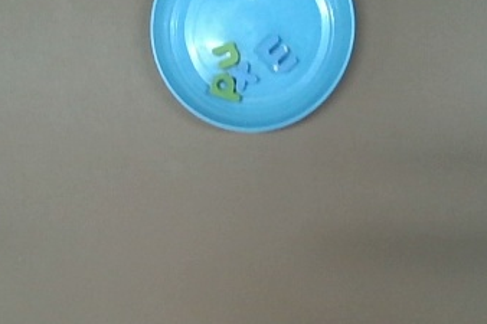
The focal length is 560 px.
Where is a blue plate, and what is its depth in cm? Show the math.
Location: (254, 12)
Opposite edges: (152, 26), (353, 26)
Size in pixels = 353 − 152 = 201 px
Real size ≈ 19.7 cm
Depth = focal length × real size / size in pixels = 560 × 19.7 / 201 = 54.9 cm
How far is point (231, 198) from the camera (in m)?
0.596
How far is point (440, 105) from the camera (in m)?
0.561
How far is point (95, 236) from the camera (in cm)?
61.6
